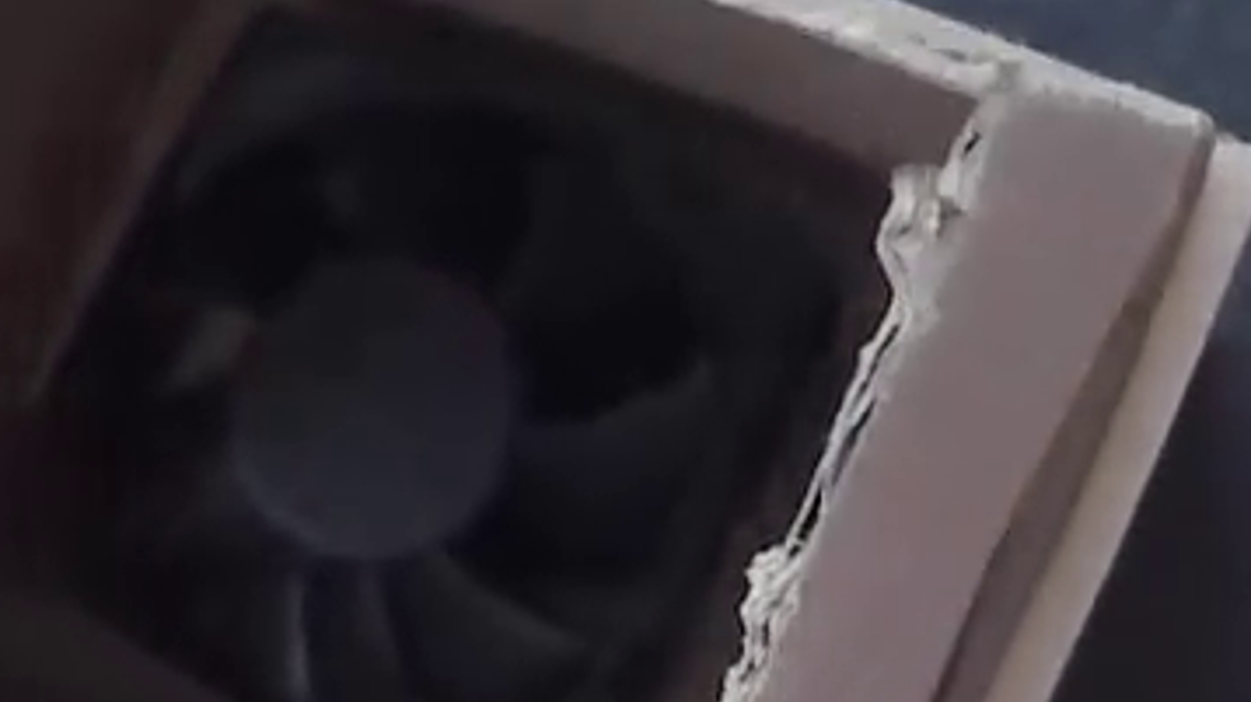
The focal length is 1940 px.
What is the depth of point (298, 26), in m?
0.27
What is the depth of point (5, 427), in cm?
28.9
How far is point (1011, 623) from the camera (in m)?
0.18
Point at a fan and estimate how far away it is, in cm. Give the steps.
Position in the image: (438, 417)
Edge pixels: (231, 687), (586, 143)
Apparent span = sqrt((586 - 231)^2 + (687 - 143)^2) = 650 px
True span: about 9.0 cm
Distance from the camera = focal length * true span / apparent span = 1940 * 9.0 / 650 = 26.9 cm
